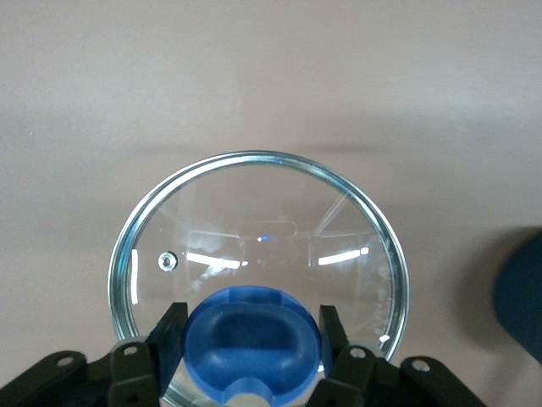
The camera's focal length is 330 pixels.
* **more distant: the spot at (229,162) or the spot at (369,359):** spot at (229,162)
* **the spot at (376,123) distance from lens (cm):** 34.2
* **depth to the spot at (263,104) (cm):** 33.8
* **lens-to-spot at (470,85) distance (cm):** 33.2
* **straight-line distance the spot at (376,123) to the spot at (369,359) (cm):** 28.1
